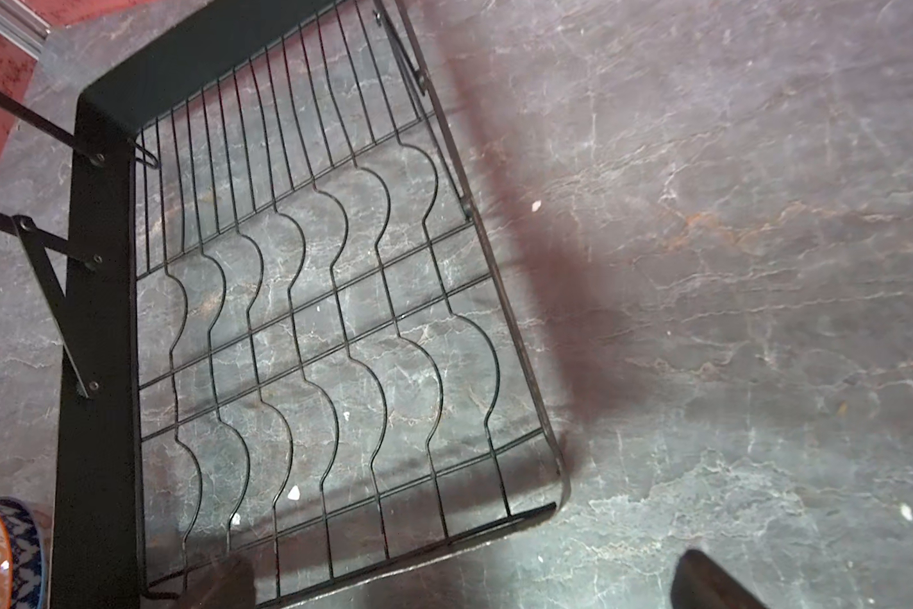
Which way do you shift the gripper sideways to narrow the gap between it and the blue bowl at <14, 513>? Left
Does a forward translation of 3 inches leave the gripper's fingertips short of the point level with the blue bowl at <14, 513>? Yes
